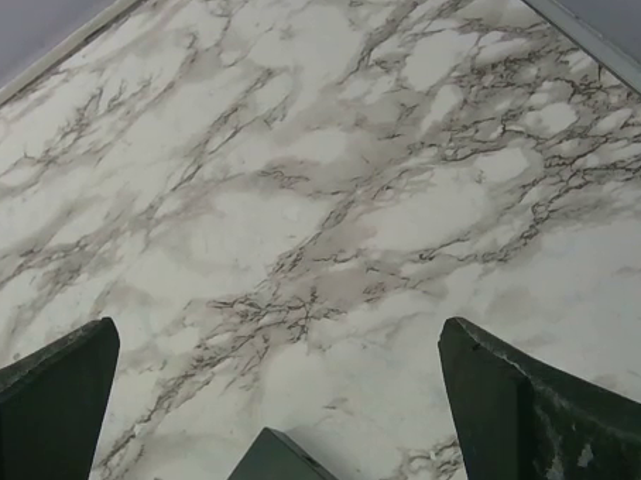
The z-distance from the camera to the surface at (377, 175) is 37.7 centimeters.
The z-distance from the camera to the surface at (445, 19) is 41.5 centimeters.
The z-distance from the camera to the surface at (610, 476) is 7.2 centimeters.
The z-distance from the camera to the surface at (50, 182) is 48.7 centimeters.
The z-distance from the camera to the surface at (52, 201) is 47.5 centimeters.
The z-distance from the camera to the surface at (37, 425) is 10.0 centimeters.
